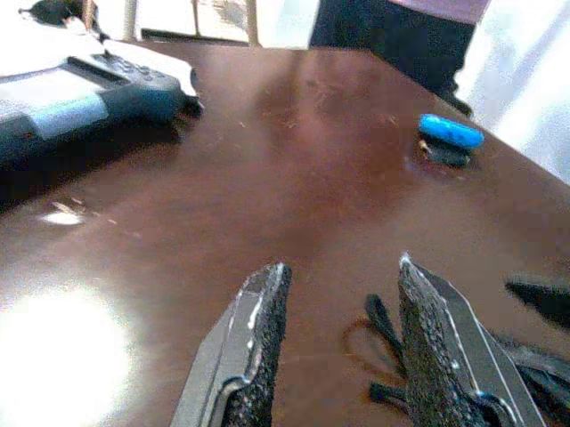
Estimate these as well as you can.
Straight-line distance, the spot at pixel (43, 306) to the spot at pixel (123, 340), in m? 0.04 m
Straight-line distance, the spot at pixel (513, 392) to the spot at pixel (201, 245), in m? 0.18 m
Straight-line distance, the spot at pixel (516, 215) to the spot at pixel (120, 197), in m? 0.33 m
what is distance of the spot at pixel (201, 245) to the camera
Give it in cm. 21 cm
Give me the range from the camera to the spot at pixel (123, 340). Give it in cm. 16 cm
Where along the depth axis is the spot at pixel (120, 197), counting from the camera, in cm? 22 cm
